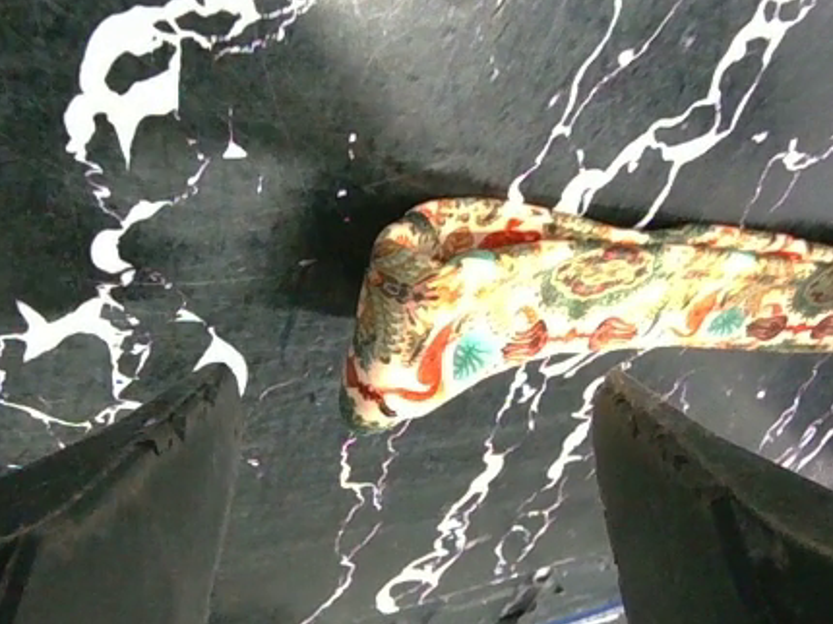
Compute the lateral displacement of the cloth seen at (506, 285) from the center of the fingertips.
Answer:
Right 0.019 m
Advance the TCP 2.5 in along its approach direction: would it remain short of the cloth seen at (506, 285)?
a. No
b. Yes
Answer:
a
